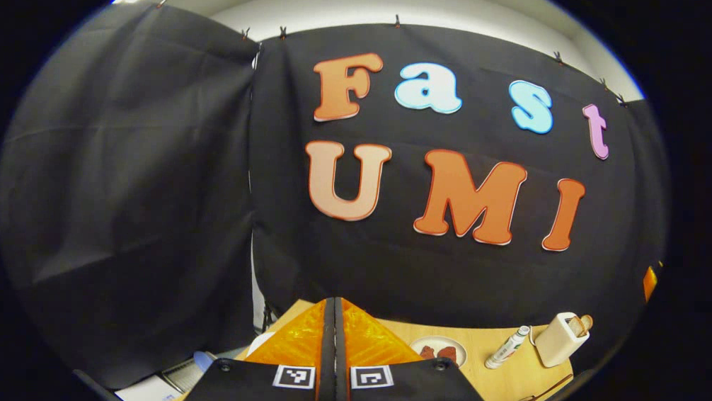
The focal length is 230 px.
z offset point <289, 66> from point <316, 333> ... 29.4 inches
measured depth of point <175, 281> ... 21.9 inches
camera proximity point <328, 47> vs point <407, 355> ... point <407, 355>
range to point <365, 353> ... 3.3 inches
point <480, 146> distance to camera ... 26.3 inches
